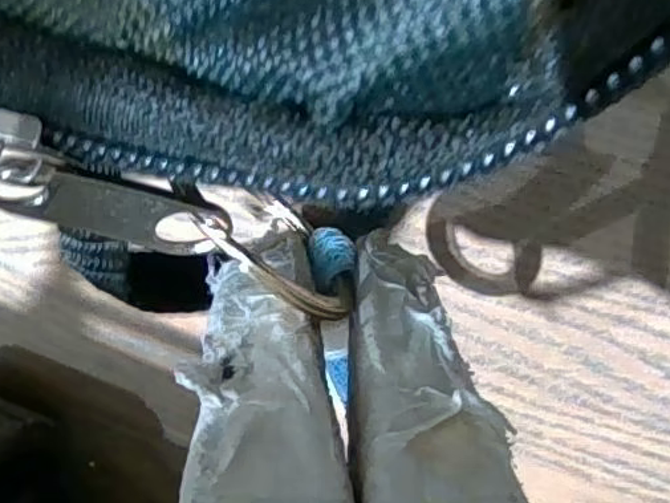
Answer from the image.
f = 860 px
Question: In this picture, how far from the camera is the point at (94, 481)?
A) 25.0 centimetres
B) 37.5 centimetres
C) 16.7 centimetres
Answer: B

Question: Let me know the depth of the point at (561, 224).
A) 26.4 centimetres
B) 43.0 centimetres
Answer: A

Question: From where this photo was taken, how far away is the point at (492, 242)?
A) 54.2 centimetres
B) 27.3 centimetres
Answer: B

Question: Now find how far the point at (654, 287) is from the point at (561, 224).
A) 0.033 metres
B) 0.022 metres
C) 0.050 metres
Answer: A

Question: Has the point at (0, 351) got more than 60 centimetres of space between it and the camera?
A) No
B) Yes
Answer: A

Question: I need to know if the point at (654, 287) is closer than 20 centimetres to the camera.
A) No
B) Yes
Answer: A

